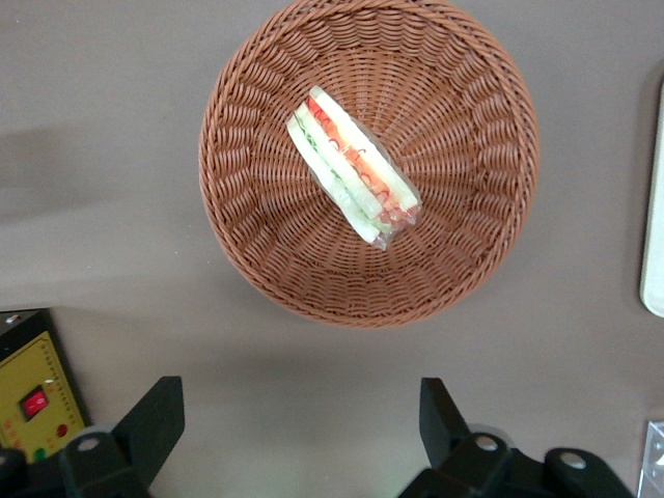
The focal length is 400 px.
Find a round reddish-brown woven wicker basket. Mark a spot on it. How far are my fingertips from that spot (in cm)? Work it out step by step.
Where the fingertips would meet: pixel (305, 383), depth ≈ 16.3 cm
Round reddish-brown woven wicker basket: pixel (259, 280), depth ≈ 38.5 cm
Ahead = object depth − fingertip depth = 38.5 − 16.3 = 22.2 cm
Right of the fingertips ≈ -5.9 cm
Down from the fingertips ≈ -2.7 cm
Distance = √(ahead² + right² + down²) = √(22.2² + (-5.9)² + (-2.7)²) = 23.1 cm
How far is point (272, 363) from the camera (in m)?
0.480
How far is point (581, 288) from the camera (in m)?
0.430
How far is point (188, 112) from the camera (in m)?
0.390
